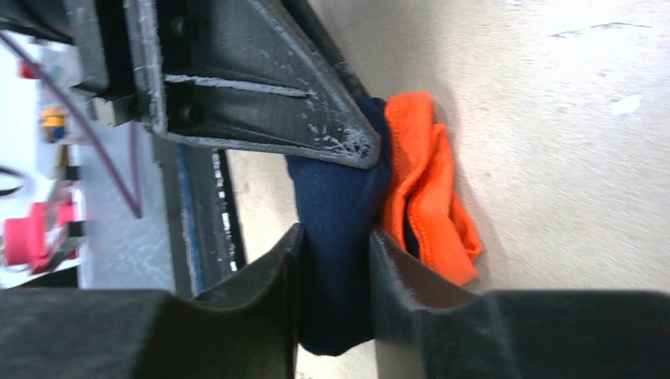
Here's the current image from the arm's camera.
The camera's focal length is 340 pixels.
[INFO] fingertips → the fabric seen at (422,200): 0.039 m.
